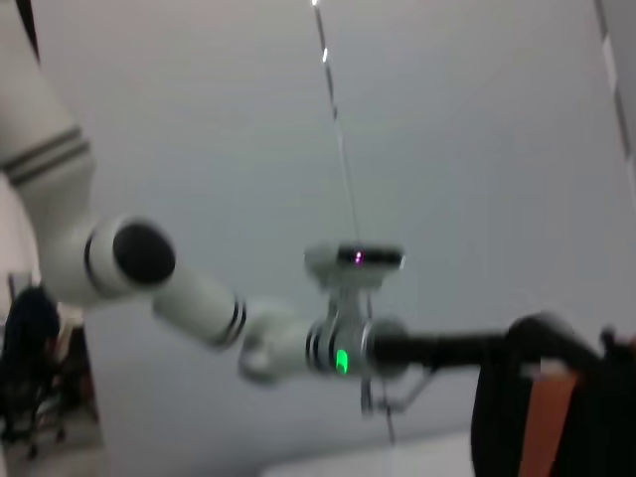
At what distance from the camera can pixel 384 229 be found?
87.9 cm

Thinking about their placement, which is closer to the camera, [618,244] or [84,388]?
[618,244]

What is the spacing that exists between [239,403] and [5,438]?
3.566 m

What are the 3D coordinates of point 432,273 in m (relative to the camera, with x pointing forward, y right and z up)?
(0.883, 0.158, -0.050)

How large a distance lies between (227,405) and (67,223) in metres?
0.443

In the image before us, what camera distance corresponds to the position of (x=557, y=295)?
896mm

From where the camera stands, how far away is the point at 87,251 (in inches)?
19.81

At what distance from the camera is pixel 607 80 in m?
0.908

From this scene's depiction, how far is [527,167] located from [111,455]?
72.6 cm

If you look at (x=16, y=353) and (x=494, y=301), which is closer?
(x=494, y=301)

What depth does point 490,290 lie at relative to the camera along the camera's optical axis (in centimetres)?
88.9

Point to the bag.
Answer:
(517, 418)

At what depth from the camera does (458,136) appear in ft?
2.917

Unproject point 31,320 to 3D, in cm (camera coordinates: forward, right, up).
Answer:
(405.2, -195.7, -53.7)

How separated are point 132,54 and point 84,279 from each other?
466 millimetres

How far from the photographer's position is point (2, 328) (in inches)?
150.44

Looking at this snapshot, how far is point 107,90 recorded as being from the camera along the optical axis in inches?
33.73
